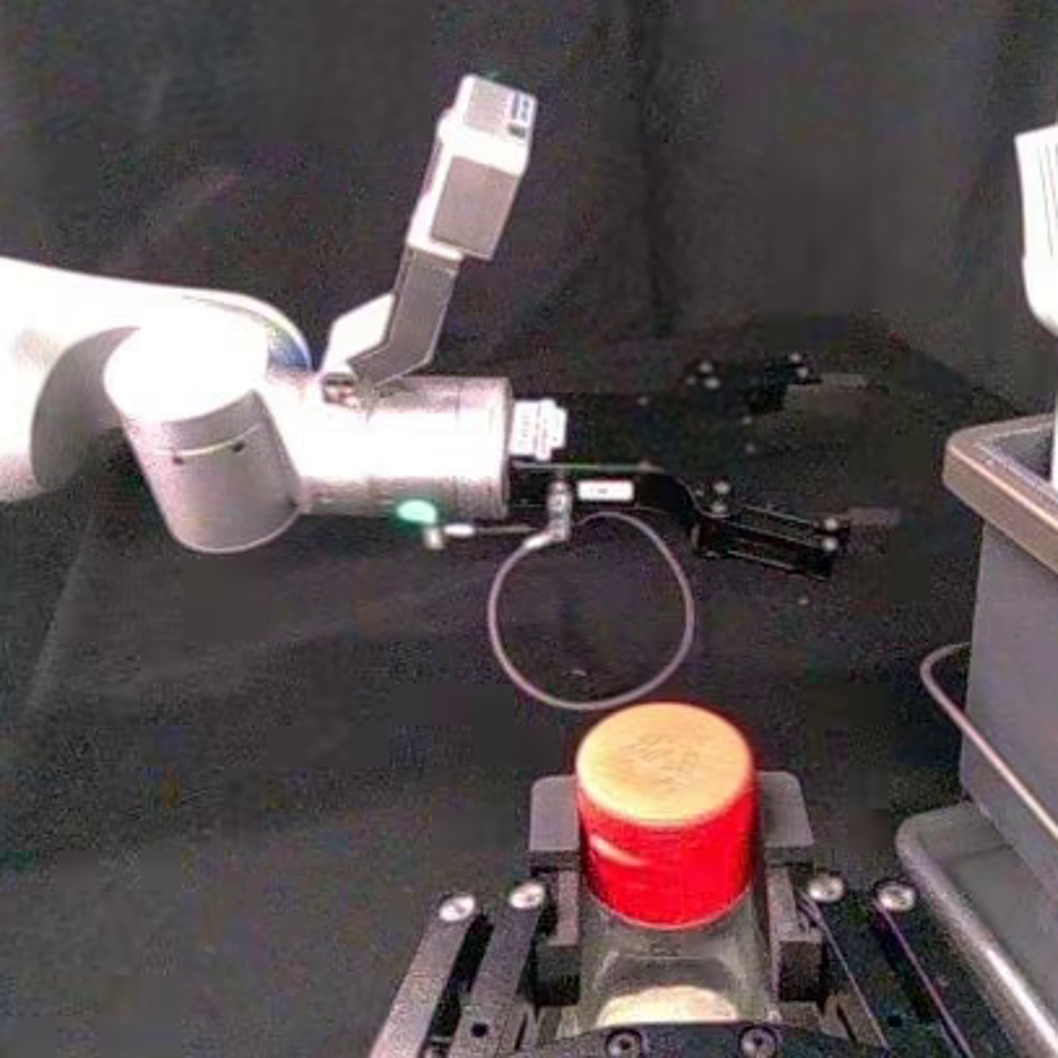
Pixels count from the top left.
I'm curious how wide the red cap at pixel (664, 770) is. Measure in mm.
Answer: That'd be about 28 millimeters.
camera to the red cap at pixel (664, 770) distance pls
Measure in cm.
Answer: It's 16.0 centimeters away.
